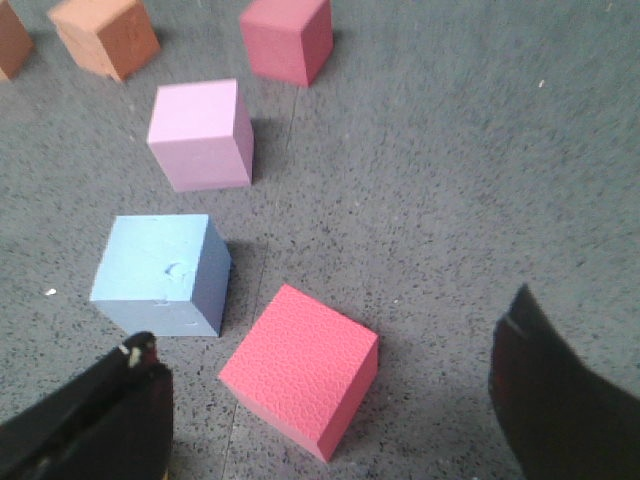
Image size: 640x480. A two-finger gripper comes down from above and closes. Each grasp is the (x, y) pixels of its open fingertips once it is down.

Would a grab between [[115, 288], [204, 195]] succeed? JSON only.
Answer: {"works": false, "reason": "finger_hits_object"}

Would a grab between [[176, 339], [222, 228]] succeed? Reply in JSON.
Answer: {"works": true}

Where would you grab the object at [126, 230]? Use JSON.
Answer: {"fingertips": [[102, 321], [234, 257]]}

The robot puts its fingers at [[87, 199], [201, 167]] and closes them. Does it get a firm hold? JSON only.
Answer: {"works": false, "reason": "finger_hits_object"}

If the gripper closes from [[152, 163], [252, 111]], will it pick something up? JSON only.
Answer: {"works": true}

